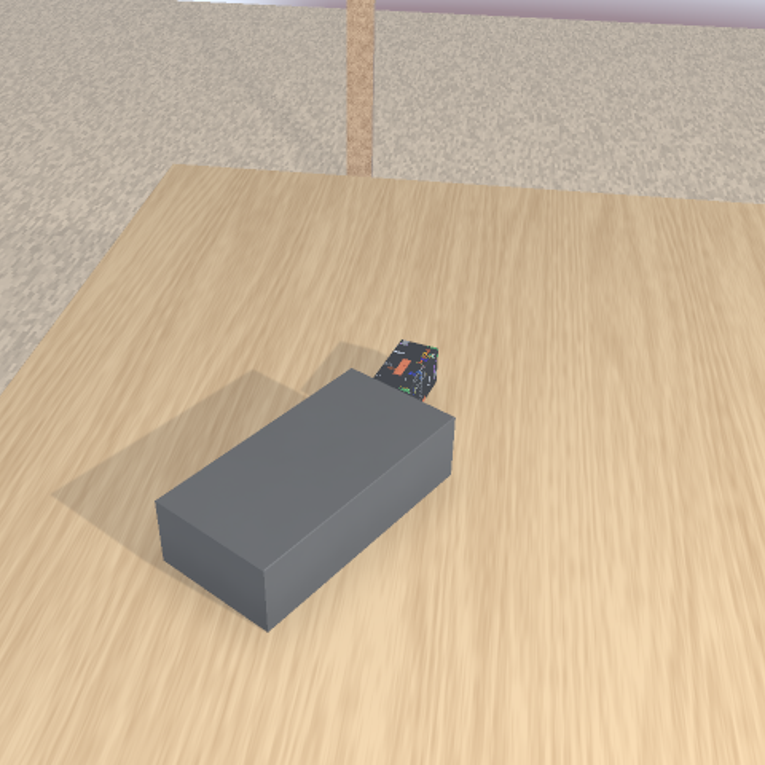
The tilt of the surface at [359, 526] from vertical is 0°.
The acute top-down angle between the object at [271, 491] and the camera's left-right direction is 52°.
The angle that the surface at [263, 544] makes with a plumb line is 90°.
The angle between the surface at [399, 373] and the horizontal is 0°.
